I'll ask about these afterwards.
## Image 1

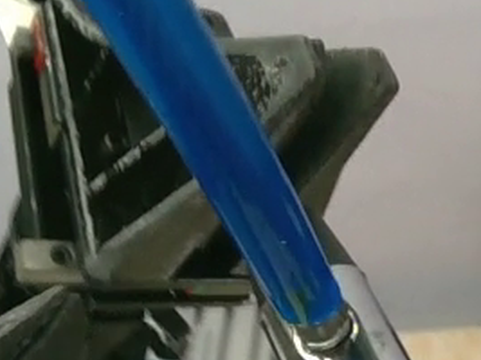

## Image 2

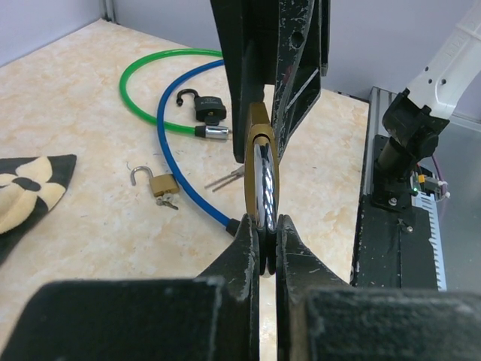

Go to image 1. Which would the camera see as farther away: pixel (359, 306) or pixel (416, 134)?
pixel (416, 134)

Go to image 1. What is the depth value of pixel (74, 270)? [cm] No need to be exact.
about 21 cm

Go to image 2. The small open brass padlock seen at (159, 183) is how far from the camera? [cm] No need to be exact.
about 49 cm

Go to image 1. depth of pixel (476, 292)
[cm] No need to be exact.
about 67 cm

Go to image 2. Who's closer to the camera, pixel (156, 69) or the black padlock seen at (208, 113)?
the black padlock seen at (208, 113)

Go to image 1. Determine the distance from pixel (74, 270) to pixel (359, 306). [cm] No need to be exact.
about 9 cm

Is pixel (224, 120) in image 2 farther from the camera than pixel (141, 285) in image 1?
yes

